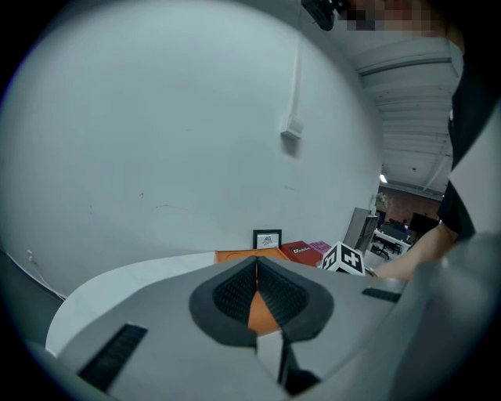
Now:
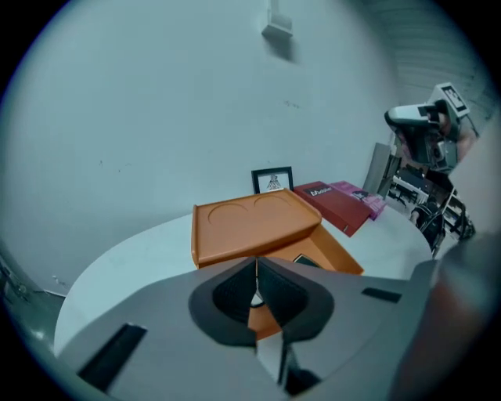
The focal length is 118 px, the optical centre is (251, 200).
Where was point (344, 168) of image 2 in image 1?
[324, 231]
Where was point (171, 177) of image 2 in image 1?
[197, 224]
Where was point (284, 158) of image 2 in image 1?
[277, 223]
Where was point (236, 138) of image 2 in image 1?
[249, 207]
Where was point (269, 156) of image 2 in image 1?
[267, 221]
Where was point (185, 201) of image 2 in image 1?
[201, 243]
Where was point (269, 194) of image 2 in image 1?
[264, 250]
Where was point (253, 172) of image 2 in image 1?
[254, 231]
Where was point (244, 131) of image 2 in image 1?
[255, 203]
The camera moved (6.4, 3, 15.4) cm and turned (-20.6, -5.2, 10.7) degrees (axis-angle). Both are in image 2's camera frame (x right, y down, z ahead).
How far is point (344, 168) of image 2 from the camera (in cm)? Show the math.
Same point in image 1: (324, 231)
Lens distortion: too large to triangulate
Estimated depth ≈ 57.2 cm
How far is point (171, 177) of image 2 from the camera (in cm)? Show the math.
Same point in image 1: (197, 224)
Lens distortion: too large to triangulate
Estimated depth ≈ 28.6 cm
